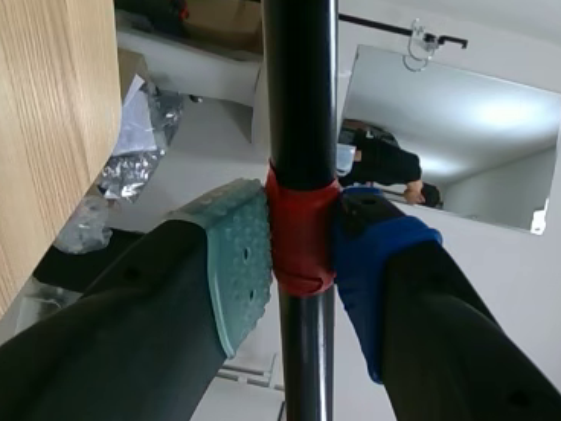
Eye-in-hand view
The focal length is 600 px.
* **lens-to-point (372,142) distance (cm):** 265
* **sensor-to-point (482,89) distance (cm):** 260
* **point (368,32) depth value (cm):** 264
